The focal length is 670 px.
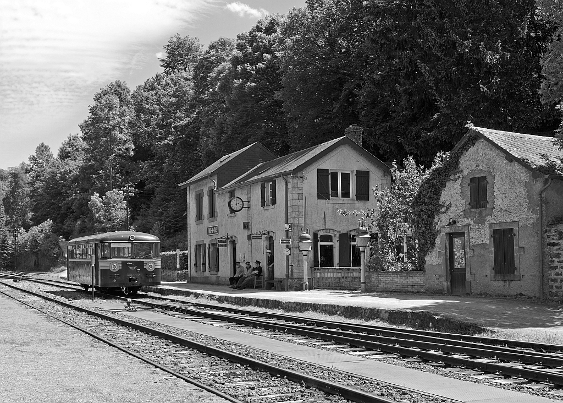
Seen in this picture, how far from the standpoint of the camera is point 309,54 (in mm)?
44344

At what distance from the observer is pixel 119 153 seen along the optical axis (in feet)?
247

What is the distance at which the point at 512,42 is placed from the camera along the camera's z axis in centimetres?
3544

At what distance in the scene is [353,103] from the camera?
1729 inches

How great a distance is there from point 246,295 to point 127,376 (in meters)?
16.1

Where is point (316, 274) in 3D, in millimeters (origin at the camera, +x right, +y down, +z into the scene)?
(1545, 3248, 29641)

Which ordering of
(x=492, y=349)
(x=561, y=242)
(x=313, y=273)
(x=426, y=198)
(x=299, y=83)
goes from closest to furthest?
(x=492, y=349)
(x=561, y=242)
(x=426, y=198)
(x=313, y=273)
(x=299, y=83)

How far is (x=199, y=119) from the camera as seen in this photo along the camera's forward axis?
64375 mm

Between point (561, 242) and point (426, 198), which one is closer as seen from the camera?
point (561, 242)

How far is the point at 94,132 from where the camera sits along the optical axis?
76125 millimetres

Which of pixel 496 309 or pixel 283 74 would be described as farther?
pixel 283 74

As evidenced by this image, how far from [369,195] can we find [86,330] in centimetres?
1921

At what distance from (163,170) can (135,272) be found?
44.1m

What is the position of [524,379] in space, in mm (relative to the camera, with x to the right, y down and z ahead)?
(3440, 2521, 9492)

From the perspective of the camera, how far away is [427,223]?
24.2 m

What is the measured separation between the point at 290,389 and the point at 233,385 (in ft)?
2.91

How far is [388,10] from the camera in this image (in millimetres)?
36500

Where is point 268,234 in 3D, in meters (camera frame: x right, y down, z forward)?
(-0.63, 1.59, 32.50)

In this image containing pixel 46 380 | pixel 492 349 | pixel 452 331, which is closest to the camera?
pixel 46 380

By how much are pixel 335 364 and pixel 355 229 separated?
2141 cm

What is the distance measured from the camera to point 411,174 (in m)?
28.1

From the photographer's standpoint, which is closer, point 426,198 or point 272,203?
point 426,198

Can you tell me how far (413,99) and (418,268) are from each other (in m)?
13.5
